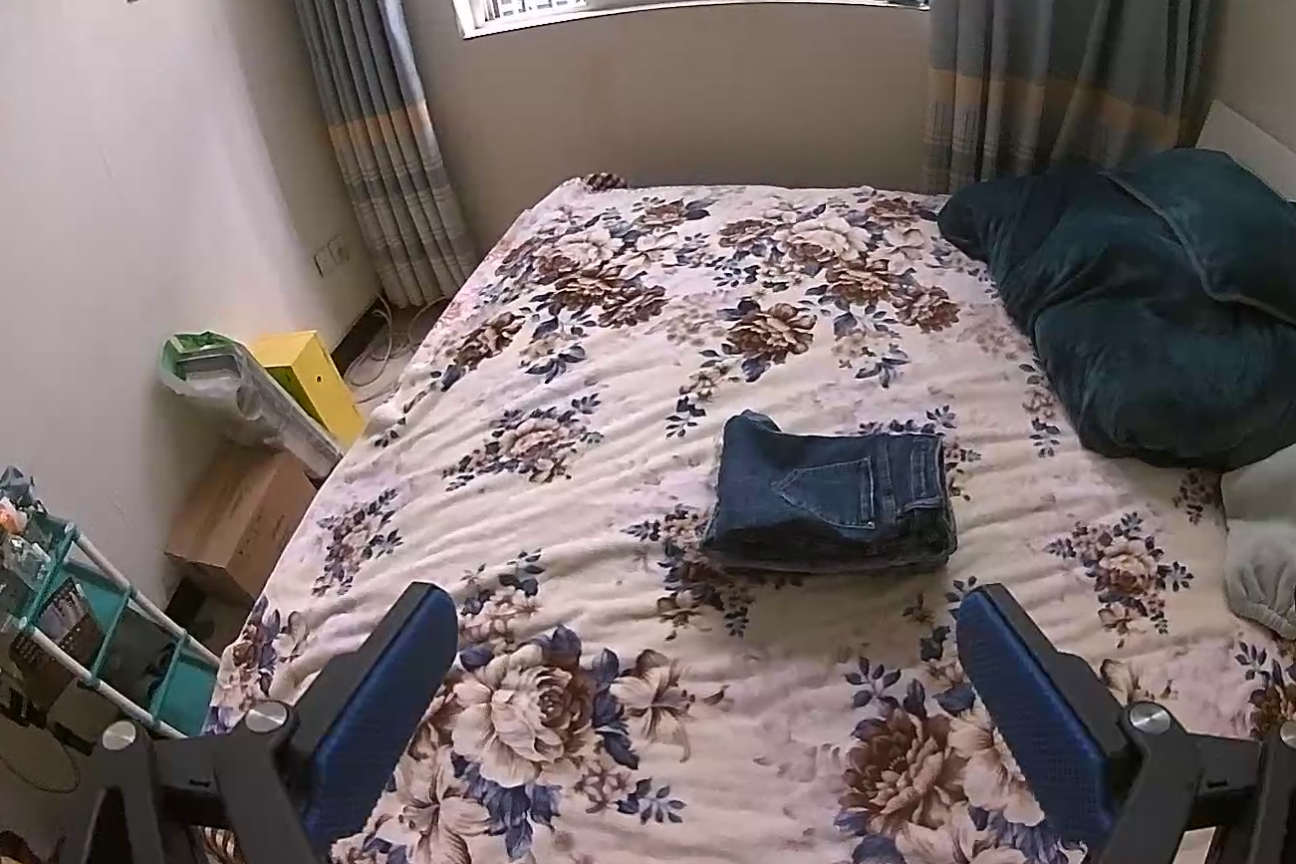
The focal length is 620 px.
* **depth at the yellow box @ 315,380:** 58.3 inches
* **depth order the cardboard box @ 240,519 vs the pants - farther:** The cardboard box
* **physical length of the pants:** 11.2 inches
